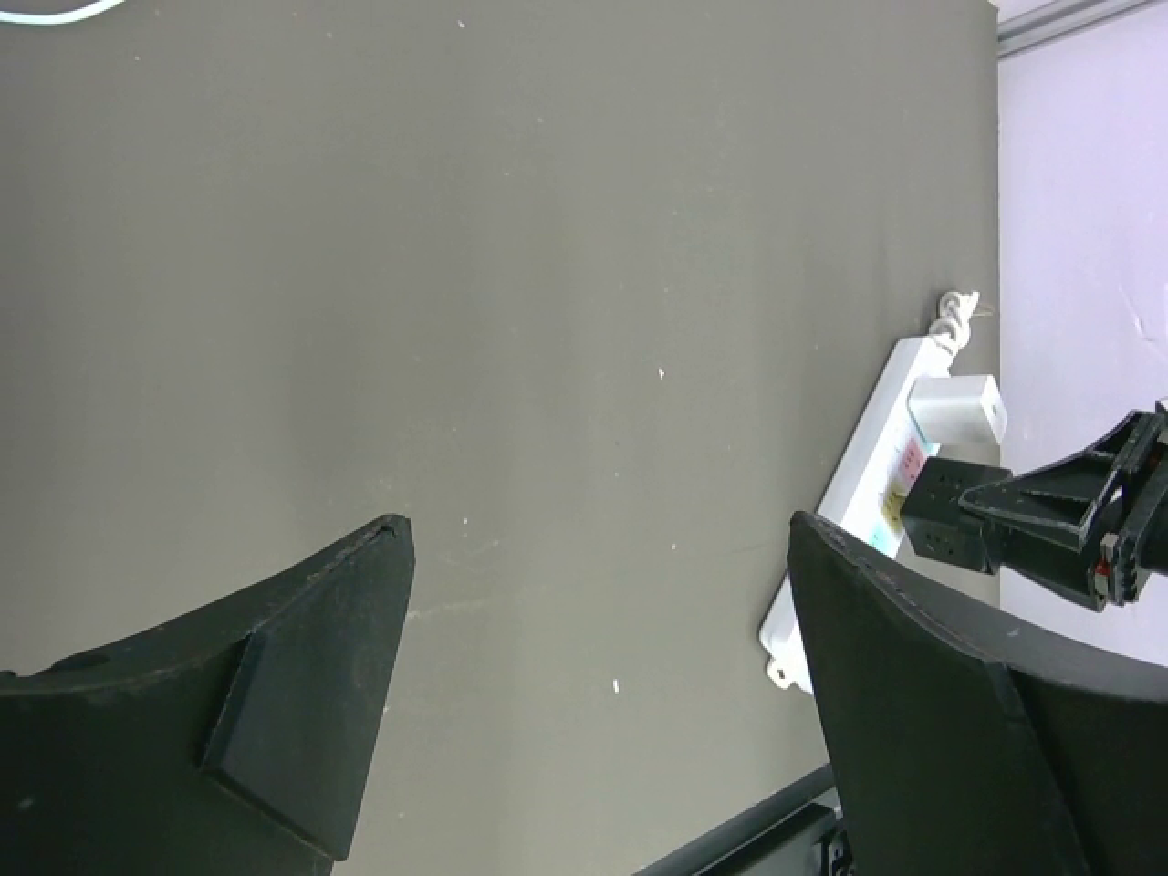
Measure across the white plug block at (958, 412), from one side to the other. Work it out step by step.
True size ≈ 5.5 cm
Edge pixels: (958, 376), (958, 444)
Size in the image = 444 - 376 = 68 px
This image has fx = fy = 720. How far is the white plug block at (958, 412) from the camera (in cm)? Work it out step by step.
Distance = focal length × true size / size in the image = 720 × 5.5 / 68 = 58.2 cm
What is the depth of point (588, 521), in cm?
39.7
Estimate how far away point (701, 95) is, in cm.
45.3
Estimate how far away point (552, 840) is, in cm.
38.4
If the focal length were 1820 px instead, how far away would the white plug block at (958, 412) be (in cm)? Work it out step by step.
Distance = focal length × true size / size in the image = 1820 × 5.5 / 68 = 147.2 cm
